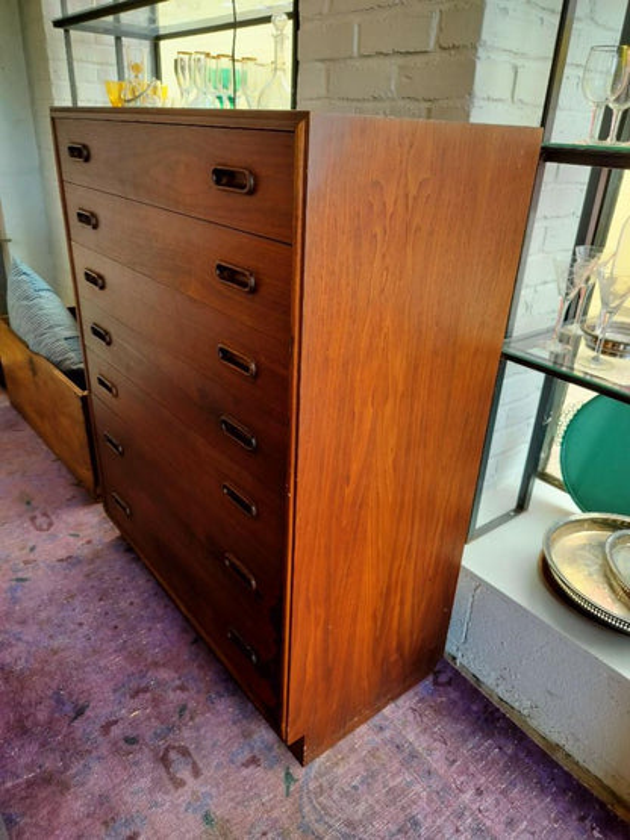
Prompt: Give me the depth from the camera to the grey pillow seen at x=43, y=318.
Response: around 263 centimetres

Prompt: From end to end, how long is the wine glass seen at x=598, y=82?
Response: around 18 centimetres

